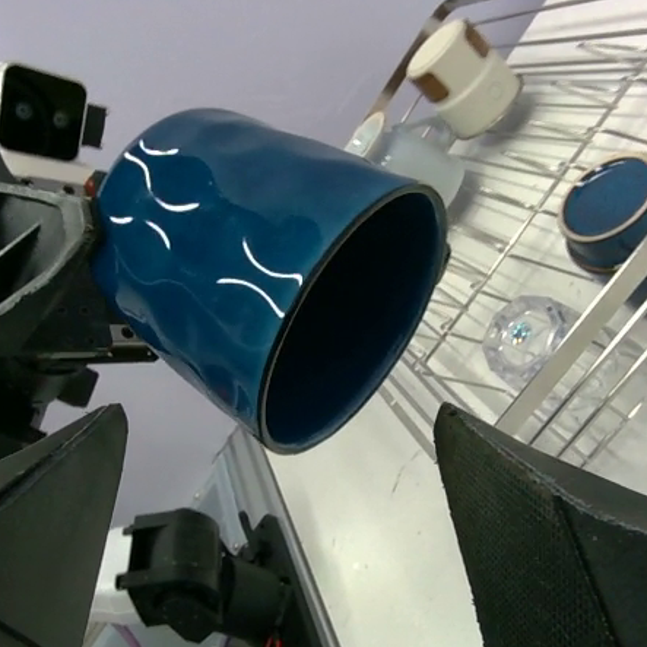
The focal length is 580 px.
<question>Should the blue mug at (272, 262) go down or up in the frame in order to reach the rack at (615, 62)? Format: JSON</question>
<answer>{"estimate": "up"}</answer>
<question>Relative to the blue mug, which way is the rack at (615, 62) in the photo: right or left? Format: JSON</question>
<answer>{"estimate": "right"}</answer>
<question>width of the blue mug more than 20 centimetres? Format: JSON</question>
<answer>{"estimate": false}</answer>
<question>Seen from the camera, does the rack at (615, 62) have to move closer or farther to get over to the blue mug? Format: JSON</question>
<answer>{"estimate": "closer"}</answer>
